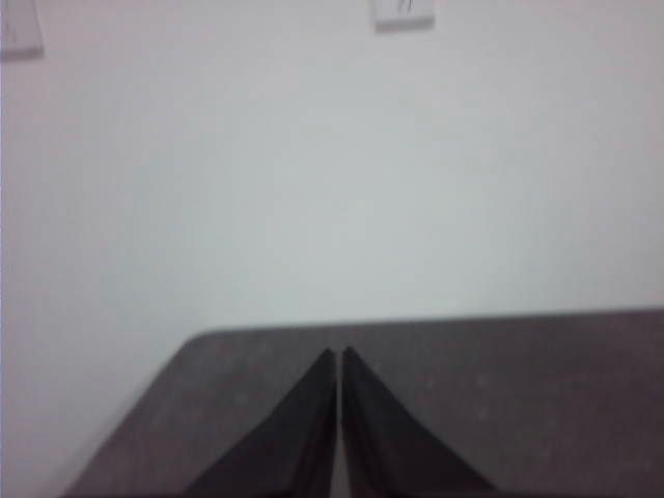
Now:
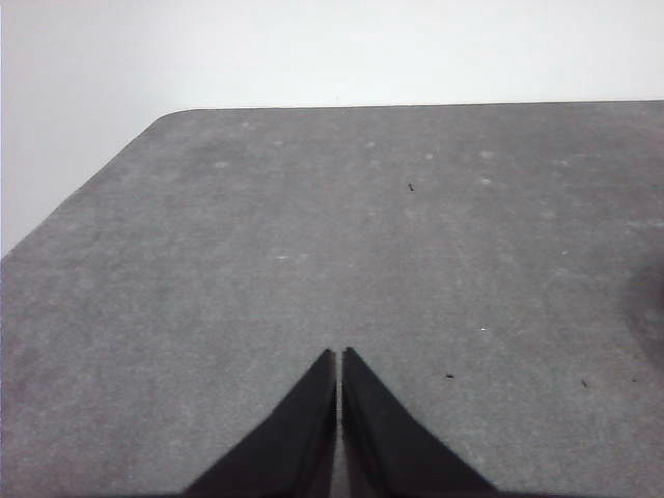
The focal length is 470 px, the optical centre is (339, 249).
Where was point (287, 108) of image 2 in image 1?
[298, 330]
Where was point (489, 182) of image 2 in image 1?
[484, 421]
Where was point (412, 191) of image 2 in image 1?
hidden
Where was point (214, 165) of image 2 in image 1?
[232, 405]
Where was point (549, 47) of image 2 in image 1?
[523, 275]
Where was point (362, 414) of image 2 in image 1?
on the gripper
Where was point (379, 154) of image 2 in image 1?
hidden
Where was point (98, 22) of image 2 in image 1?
[138, 269]
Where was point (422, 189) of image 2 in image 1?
hidden
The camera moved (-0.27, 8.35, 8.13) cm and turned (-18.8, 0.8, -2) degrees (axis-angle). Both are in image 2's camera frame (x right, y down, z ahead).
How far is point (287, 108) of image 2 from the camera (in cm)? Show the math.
Match in image 1: (298, 330)
Lens distortion: small
With the camera's turn undone = (298, 330) rotated by (18.8, -0.8, 2) degrees = (291, 173)
Shift in y = 173 - 108 = 65 px
Pixels from centre = 173 - 249 = -76 px
Depth = (focal length × move down - pixels from centre × move ahead) / shift = (470 × 8.35 - (-76) × 8.13) / 65 = (3924.5 - (-617.88)) / 65 = 4542.38 / 65 = 69.9 cm
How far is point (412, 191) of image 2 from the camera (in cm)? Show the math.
Match in image 1: hidden, so can't triangulate
Depth ≈ 46.2 cm
